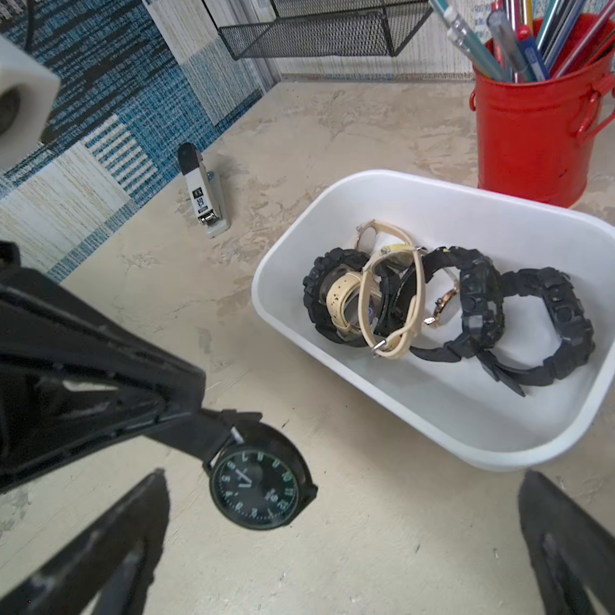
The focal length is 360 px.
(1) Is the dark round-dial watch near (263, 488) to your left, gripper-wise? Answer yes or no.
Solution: Yes
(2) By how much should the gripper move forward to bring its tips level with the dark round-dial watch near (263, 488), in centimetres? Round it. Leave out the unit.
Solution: 5
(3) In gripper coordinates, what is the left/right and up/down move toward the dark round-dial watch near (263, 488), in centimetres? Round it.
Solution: left 4 / down 6
